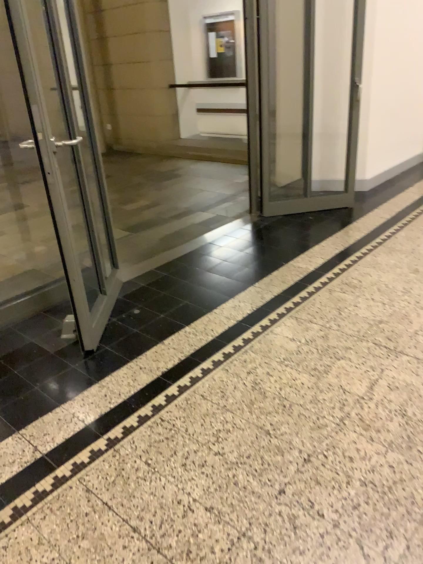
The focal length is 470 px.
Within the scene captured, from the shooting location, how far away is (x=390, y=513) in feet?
4.90

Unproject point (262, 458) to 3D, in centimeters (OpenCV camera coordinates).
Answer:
(19, 67, 172)

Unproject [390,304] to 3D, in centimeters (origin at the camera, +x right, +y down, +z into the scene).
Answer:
(101, 16, 265)

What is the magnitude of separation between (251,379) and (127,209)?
9.65 ft

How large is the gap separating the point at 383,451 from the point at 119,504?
0.96 metres

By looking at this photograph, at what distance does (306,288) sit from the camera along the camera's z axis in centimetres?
290

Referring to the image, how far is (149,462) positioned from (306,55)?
153 inches

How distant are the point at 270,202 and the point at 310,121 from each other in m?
0.89

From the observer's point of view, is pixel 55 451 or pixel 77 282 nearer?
pixel 55 451

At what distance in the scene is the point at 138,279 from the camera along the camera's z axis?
3170 mm

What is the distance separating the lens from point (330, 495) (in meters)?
1.56

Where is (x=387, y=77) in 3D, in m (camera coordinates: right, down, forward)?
(1.63, -1.83, 4.33)

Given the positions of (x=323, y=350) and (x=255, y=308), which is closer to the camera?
(x=323, y=350)

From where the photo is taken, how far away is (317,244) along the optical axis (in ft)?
11.6

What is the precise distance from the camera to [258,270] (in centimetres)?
317

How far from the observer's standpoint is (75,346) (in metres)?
2.48

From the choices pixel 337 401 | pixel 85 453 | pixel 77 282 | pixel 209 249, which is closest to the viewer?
pixel 85 453

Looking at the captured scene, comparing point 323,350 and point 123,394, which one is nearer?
point 123,394

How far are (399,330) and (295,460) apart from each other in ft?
3.41

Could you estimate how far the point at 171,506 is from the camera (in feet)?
5.13

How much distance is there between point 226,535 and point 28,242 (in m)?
3.23

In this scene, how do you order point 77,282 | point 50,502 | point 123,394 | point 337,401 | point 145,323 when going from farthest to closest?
point 145,323 → point 77,282 → point 123,394 → point 337,401 → point 50,502

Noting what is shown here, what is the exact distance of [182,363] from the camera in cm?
230
